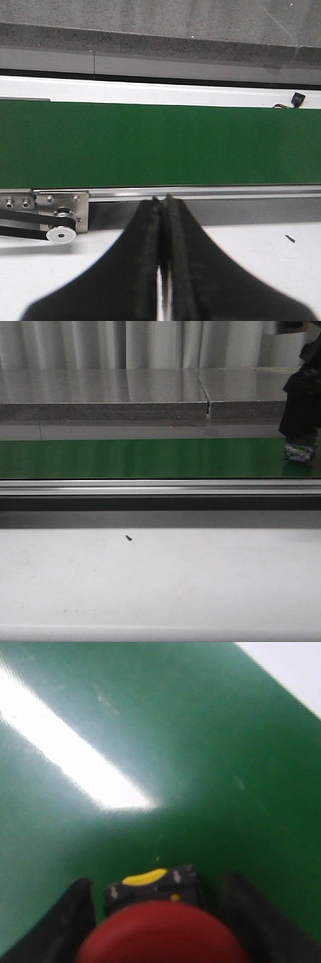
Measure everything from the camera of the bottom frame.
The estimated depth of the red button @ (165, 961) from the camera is 8.7 centimetres.
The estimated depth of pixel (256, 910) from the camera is 9.3 centimetres.
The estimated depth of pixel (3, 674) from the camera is 16.7 centimetres.
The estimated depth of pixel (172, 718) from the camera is 16.8 centimetres.
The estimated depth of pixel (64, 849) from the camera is 16.6 centimetres.
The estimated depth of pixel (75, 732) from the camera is 16.7 centimetres.
